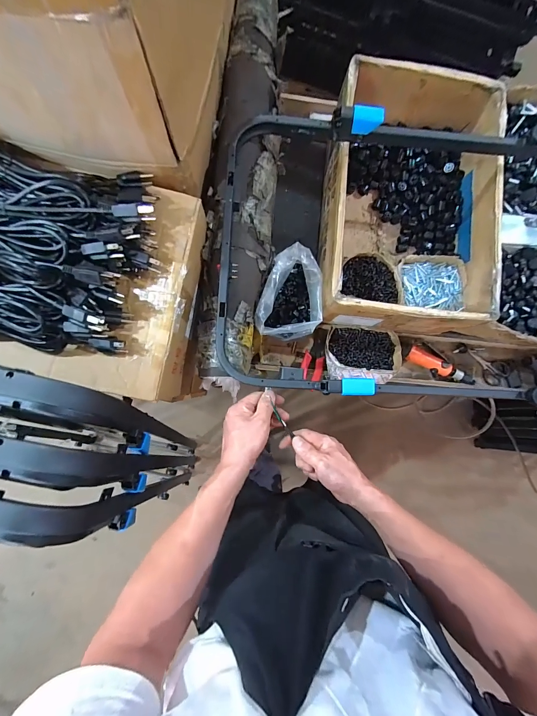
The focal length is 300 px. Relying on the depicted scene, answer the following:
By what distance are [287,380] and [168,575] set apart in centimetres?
31.5

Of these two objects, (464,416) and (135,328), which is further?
(464,416)

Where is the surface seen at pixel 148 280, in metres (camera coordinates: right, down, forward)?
(-0.194, -0.124, 0.483)

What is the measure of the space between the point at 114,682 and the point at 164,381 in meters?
0.335

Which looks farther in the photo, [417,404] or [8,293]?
[417,404]

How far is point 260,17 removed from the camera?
60.3 centimetres

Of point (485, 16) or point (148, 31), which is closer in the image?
point (148, 31)

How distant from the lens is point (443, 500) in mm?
1538

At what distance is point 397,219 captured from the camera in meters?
0.770

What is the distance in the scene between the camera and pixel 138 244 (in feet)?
1.469

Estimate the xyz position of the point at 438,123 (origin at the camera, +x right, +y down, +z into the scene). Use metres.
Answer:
(0.430, -0.592, 0.761)

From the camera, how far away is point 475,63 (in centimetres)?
114.8

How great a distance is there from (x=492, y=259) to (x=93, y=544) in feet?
6.064

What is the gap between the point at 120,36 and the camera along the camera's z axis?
0.300 m

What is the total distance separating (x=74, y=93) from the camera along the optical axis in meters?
0.362

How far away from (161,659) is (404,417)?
135.0 centimetres

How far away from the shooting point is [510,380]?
81.8 cm

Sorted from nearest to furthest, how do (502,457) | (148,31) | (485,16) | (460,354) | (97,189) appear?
(148,31) → (97,189) → (460,354) → (485,16) → (502,457)

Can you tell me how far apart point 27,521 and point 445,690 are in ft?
1.505

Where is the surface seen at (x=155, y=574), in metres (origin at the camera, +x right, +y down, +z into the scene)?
(-0.138, 0.264, 0.366)

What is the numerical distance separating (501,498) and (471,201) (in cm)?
139.1

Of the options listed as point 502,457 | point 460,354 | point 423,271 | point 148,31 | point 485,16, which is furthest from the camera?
point 502,457

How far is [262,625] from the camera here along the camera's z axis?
0.922 feet
